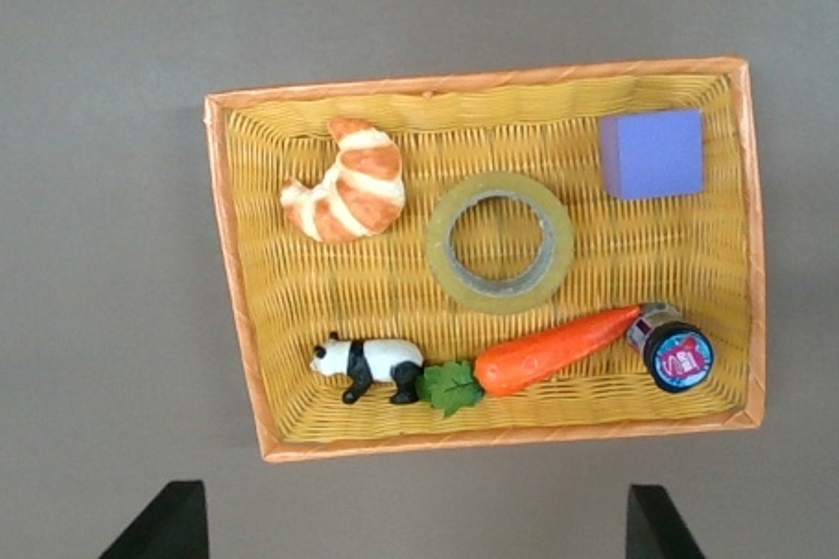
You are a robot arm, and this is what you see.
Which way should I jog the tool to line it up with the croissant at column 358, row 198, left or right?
left
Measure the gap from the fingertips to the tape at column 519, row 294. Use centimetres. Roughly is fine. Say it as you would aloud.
thirty-nine centimetres
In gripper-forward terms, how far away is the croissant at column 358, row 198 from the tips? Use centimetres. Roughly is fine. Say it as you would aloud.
thirty-eight centimetres
